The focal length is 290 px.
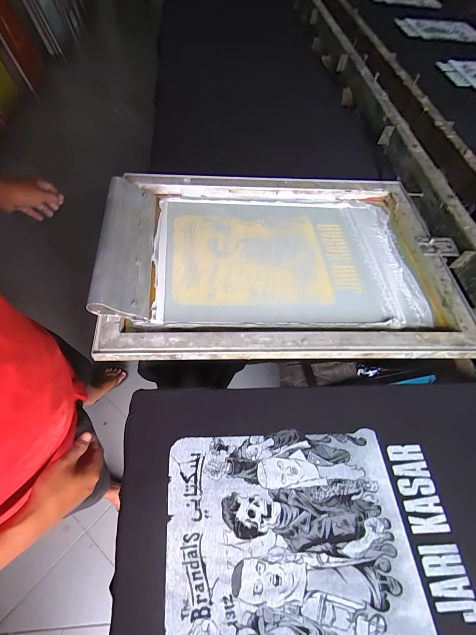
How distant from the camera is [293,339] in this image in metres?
0.496

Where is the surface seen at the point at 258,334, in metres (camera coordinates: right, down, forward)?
(0.031, 0.032, 0.493)

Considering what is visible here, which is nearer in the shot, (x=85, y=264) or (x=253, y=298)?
(x=253, y=298)

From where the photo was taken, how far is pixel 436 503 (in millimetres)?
406

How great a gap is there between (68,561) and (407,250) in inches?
57.68

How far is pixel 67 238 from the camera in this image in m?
2.137

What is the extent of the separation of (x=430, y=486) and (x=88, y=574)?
1.198 metres

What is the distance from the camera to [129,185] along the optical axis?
0.625 m

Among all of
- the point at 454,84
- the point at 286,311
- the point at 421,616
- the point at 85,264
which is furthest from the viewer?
the point at 85,264

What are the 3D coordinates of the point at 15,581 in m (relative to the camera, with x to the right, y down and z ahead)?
(-0.777, 0.919, 0.831)

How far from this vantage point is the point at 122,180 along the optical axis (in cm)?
62.0

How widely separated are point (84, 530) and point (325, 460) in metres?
1.107

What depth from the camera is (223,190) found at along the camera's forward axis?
0.714 metres

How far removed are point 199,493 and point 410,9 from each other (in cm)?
249.7

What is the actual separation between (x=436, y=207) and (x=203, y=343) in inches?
25.72

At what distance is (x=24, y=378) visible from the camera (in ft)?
0.893

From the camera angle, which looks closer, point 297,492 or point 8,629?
point 297,492

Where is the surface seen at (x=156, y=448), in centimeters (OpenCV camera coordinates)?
(-12.9, 20.5, 41.7)

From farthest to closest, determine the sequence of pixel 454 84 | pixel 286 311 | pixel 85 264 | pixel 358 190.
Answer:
pixel 85 264 > pixel 454 84 > pixel 358 190 > pixel 286 311

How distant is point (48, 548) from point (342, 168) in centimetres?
172.9

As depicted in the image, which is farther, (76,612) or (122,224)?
(76,612)

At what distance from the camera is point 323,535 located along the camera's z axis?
362mm

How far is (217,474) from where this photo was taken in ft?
1.260
